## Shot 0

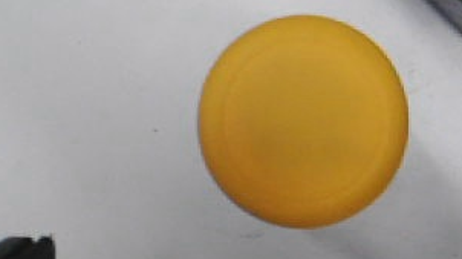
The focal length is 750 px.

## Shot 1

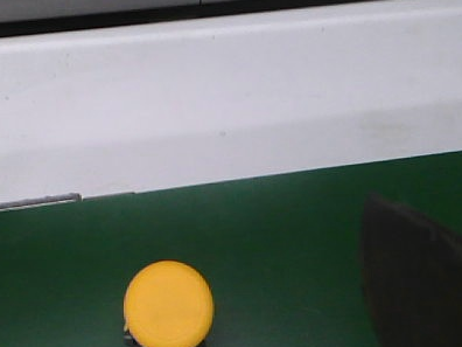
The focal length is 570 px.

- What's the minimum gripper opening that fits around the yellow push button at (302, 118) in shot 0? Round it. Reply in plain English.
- The width across the yellow push button at (302, 118) in shot 0 works out to 4 cm.
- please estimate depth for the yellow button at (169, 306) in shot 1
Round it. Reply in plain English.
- From the lens, the yellow button at (169, 306) in shot 1 is about 25 cm away.
